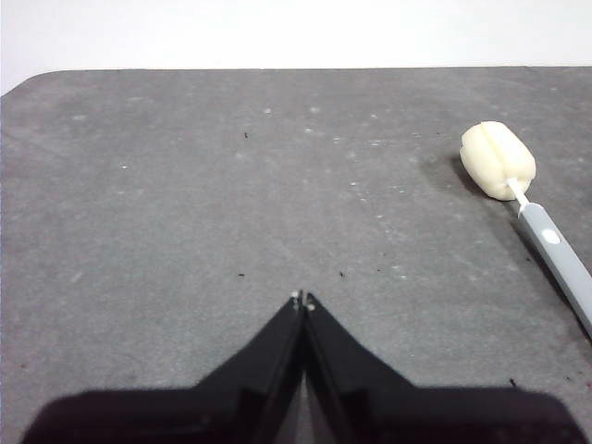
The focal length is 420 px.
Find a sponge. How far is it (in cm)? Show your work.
Pixel: (494, 156)
Edges: (467, 130), (525, 189)
Size in pixels = sqrt((525 - 467)^2 + (189 - 130)^2) = 83 px
Real size: about 7.7 cm
Distance = focal length * real size / size in pixels = 420 * 7.7 / 83 = 39.0 cm
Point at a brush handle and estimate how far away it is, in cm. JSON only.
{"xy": [574, 279], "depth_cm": 28.2}
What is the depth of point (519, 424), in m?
0.052
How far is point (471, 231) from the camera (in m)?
0.351
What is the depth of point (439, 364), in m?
0.244
